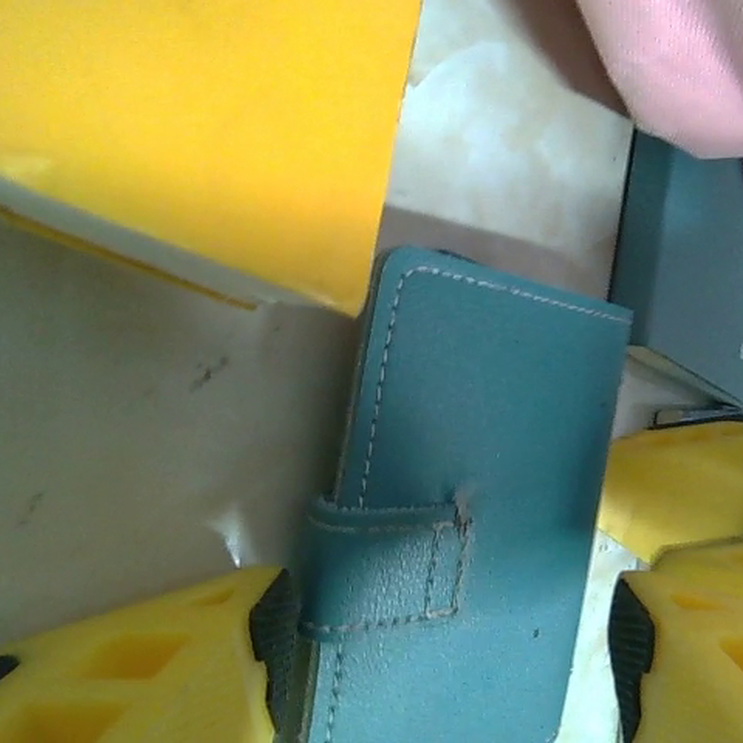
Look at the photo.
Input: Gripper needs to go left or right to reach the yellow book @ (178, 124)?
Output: Left
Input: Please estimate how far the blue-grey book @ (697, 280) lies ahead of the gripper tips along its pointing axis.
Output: 13.0 centimeters
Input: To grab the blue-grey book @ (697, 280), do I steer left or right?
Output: Right
